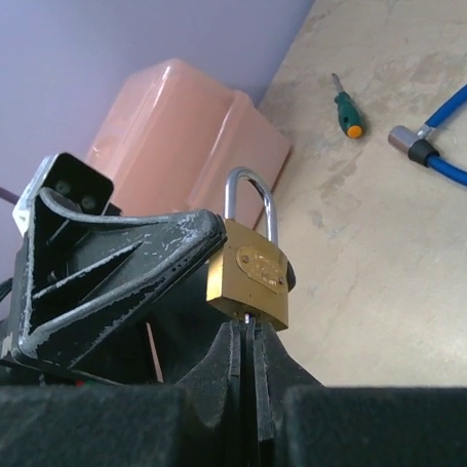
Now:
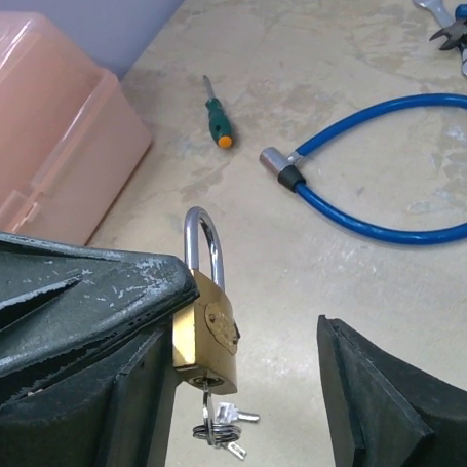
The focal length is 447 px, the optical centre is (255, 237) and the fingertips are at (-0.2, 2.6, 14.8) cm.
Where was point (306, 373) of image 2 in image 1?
[454, 354]
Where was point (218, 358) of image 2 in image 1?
[250, 293]
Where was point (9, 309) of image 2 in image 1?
[96, 270]
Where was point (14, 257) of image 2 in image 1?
[106, 234]
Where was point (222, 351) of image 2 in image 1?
[257, 287]
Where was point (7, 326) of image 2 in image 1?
[98, 285]
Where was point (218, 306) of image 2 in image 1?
[254, 250]
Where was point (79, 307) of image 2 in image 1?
[141, 262]
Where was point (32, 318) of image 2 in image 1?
[113, 277]
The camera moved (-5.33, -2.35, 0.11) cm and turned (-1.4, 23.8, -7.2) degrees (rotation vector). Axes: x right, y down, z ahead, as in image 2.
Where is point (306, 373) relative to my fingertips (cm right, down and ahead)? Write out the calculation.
Match in image 1: (454, 354)
Lens distortion: small
Corrected for the turn = (454, 354) rotated by (1.4, -23.8, 7.2) degrees = (243, 344)
Shift in x = 243 - 306 = -63 px
Pixels from centre = 243 - 255 = -12 px
Depth = (focal length * move right - pixels from centre * move ahead) / shift = (447 * (-5.33) - (-12) * 0.11) / (-63) = (-2382.51 - (-1.32)) / (-63) = -2381.19 / (-63) = 37.8 cm
Right of the camera = (x - centre x) * depth / focal length = (306 - 255) * 37.8 / 447 = 4.3 cm
Down from the camera = (y - centre y) * depth / focal length = (373 - 237) * 37.8 / 447 = 11.5 cm
From the fingertips = (right, down, depth) - fingertips = (4.3, 11.5, 37.8) - (-0.2, 2.6, 14.8) = (4.5, 8.9, 23.0) cm
Between the fingers? no
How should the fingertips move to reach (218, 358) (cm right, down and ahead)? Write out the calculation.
Match in image 1: (250, 293)
Lens distortion: small
Corrected for the turn = (250, 293) rotated by (1.4, -23.8, 7.2) degrees = (45, 273)
Shift in x = 45 - 218 = -173 px
Pixels from centre = 45 - 255 = -210 px
Depth = (focal length * move right - pixels from centre * move ahead) / shift = (447 * (-5.33) - (-210) * 0.11) / (-173) = (-2382.51 - (-23.1)) / (-173) = -2359.41 / (-173) = 13.6 cm
Right of the camera = (x - centre x) * depth / focal length = (218 - 255) * 13.6 / 447 = -1.1 cm
Down from the camera = (y - centre y) * depth / focal length = (358 - 237) * 13.6 / 447 = 3.7 cm
From the fingertips = (right, down, depth) - fingertips = (-1.1, 3.7, 13.6) - (-0.2, 2.6, 14.8) = (-0.9, 1.1, -1.2) cm
Between the fingers? yes
